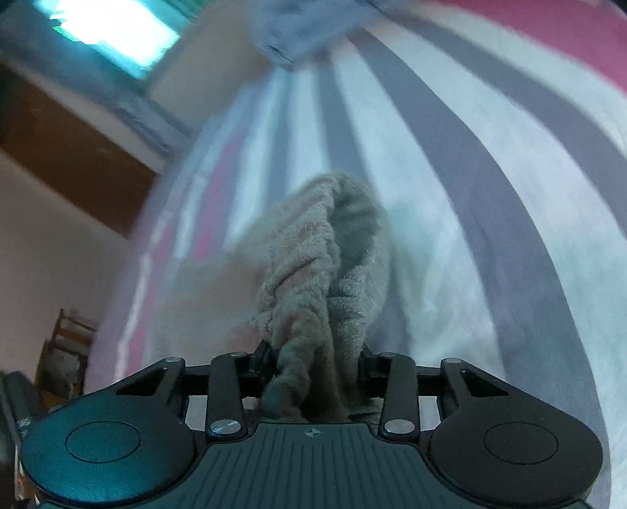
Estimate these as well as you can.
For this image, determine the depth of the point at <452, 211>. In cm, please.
20.2 cm
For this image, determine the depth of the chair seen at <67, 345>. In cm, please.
160.9 cm
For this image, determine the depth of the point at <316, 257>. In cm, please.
13.4 cm
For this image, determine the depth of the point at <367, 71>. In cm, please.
42.5 cm
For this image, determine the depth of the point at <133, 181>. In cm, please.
190.7 cm
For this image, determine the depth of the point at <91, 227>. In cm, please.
220.3 cm
